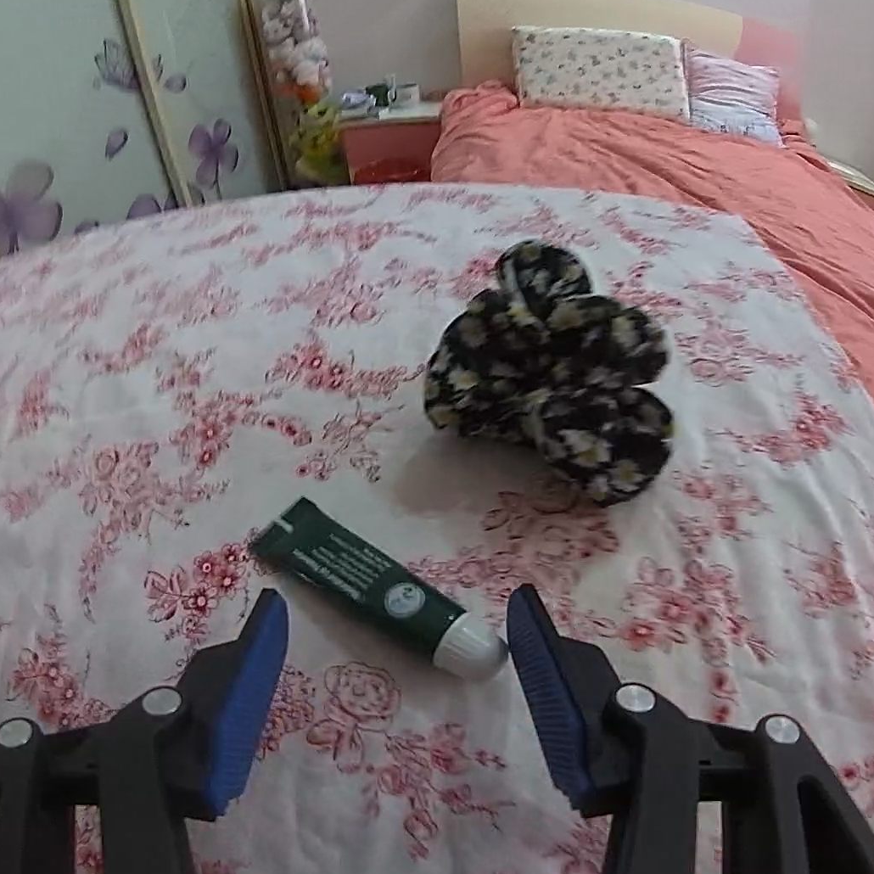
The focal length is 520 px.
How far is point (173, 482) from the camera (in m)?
0.178
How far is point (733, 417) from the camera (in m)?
0.171
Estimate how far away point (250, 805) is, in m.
0.107
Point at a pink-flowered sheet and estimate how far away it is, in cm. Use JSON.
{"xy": [107, 432], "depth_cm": 20.1}
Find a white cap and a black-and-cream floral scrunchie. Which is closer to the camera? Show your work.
White cap: at (470, 647), depth ≈ 11.7 cm
Black-and-cream floral scrunchie: at (552, 372), depth ≈ 14.1 cm
Comparison: 11.7 < 14.1
Closer to the camera: white cap
